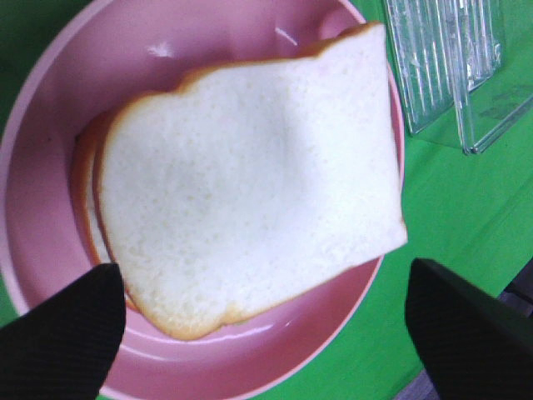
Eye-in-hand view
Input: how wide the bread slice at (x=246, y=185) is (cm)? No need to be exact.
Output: About 13 centimeters.
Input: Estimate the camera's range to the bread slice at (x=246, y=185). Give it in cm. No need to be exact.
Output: About 16 centimeters.
